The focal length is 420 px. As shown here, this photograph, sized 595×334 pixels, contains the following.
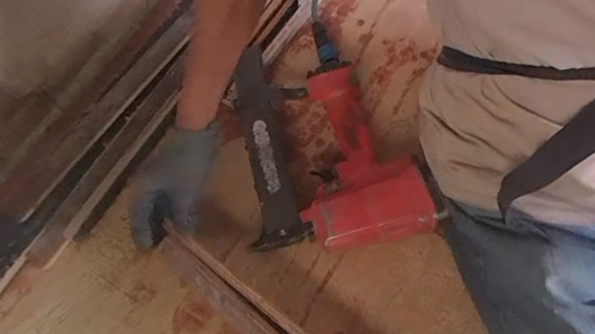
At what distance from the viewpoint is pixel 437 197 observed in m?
0.48

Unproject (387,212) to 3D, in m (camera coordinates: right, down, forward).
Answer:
(0.104, 0.052, 0.488)

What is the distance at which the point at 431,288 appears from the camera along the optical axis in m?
0.52

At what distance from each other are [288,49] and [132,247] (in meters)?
0.38

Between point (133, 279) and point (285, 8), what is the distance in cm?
47.3

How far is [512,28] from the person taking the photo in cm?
30.4

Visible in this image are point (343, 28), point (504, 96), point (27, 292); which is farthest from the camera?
point (343, 28)

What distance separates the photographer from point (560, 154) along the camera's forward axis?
1.183 ft

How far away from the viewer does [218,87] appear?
44.9cm

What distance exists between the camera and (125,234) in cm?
57.4

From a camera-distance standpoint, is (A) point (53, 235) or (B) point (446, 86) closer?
(B) point (446, 86)

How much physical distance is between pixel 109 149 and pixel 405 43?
0.48 meters

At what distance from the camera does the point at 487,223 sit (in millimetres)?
447

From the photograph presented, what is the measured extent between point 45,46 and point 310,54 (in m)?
0.39

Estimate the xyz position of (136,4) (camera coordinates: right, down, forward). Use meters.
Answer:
(-0.285, -0.287, 0.744)

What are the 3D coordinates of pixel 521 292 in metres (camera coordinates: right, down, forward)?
(0.230, 0.129, 0.432)

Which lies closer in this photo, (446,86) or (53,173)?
(446,86)

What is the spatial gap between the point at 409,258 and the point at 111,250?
1.289 feet

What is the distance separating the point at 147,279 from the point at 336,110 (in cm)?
33.4

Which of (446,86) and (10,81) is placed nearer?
(446,86)

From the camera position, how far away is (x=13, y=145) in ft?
2.13

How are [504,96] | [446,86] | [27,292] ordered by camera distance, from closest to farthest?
1. [504,96]
2. [446,86]
3. [27,292]

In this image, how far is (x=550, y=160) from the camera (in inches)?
14.46
